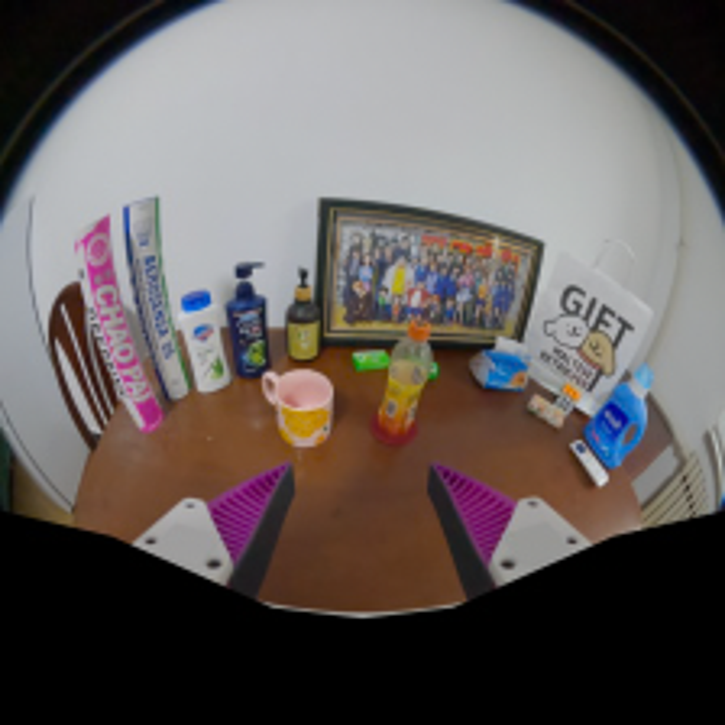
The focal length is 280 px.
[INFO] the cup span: 12.4 centimetres
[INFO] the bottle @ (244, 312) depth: 48.1 centimetres
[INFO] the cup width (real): 8.3 centimetres
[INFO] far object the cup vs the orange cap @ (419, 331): the cup
